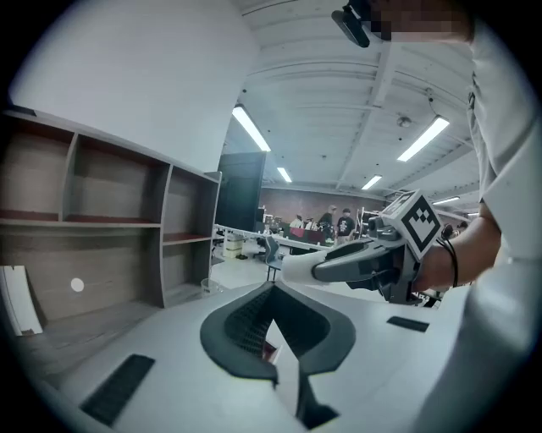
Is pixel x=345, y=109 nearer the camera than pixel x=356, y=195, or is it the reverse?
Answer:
pixel x=345, y=109
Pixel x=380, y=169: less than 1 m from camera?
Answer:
no
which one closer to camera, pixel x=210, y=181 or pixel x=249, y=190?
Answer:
pixel x=210, y=181
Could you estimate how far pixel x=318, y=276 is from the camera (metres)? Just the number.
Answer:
0.15
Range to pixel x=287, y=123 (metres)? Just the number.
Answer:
2.09
